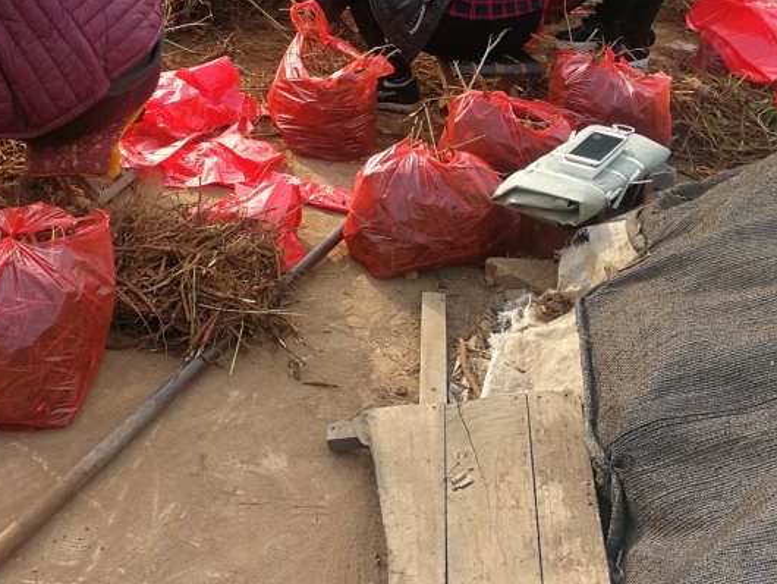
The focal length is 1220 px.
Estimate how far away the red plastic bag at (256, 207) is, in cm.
370.7
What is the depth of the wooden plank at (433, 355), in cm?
321.5
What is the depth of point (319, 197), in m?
3.938
